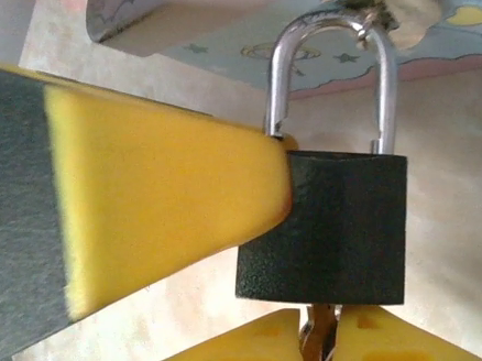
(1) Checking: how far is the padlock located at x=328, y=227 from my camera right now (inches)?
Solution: 3.2
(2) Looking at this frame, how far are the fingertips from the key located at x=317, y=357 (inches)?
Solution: 0.8
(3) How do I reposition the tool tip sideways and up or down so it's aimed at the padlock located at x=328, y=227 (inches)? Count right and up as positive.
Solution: [0.1, 1.0]
